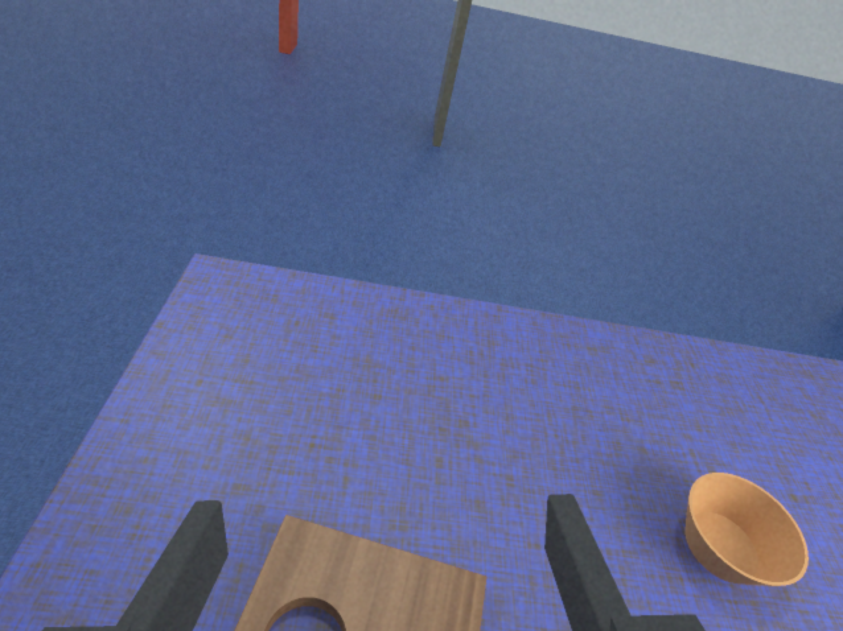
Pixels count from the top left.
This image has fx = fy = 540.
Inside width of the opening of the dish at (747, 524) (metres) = 0.072
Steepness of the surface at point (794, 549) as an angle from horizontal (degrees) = 69
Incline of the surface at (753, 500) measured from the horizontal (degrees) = 68
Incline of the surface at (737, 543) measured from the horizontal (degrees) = 0
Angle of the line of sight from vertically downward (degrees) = 49
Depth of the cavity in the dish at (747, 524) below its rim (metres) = 0.029
